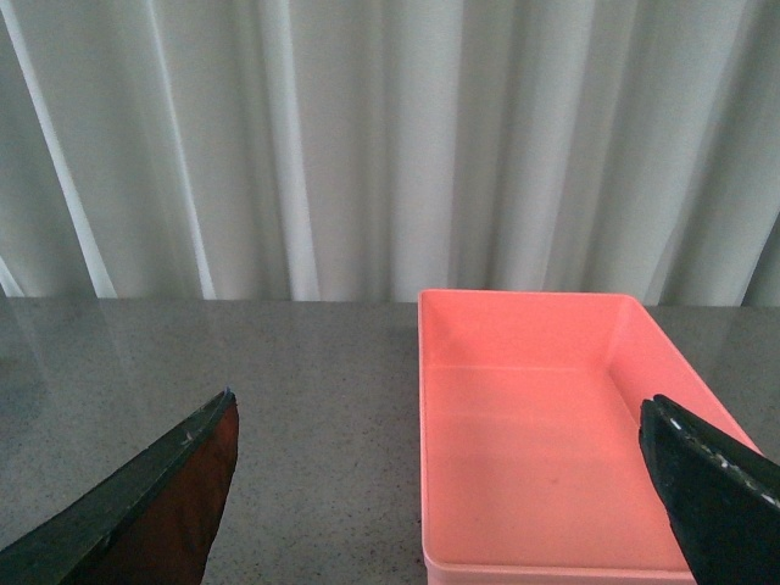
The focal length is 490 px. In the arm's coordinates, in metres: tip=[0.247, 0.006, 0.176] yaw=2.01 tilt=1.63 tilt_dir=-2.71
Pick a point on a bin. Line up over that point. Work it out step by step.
Bin: pixel (423, 425)
Where the gripper would land: below the image
Offset right in the image ≈ 0.014 m
Offset up in the image ≈ 0.206 m
Image right, in the arm's axes = (cos(yaw), sin(yaw)) = (cos(2.01), sin(2.01)) = (-0.425, 0.905)
Image up, in the arm's axes = (-sin(yaw), cos(yaw)) = (-0.905, -0.425)
Move = offset right · image right + offset up · image up = 0.014 · (-0.425, 0.905) + 0.206 · (-0.905, -0.425) = (-0.192, -0.075) m
Goal = tip + move = (0.247, 0.006) + (-0.192, -0.075) = (0.055, -0.069) m
Distance to move = √((-0.192)² + (-0.075)²) = 0.206 m
Lined up before the move (within 0.02 m)? 0.206 ≥ 0.02, so no
